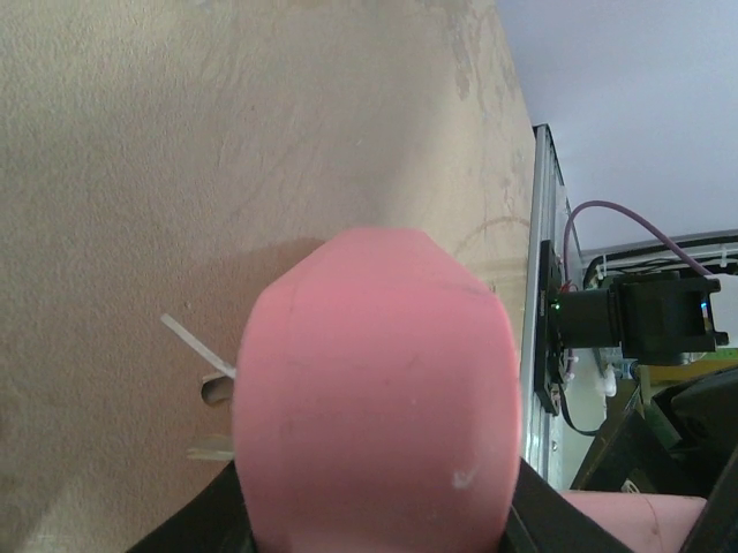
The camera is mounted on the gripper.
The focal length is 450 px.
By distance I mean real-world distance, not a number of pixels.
Please compute the straight-line distance between the point at (205, 537) and the point at (685, 426). 6.5 inches
closer to camera: the point at (540, 271) or the point at (205, 537)? The point at (205, 537)
Compute the norm of the vector from the point at (295, 222) to the point at (403, 531). 4.5 inches
What's the range from the camera to the point at (685, 426)? 6.2 inches
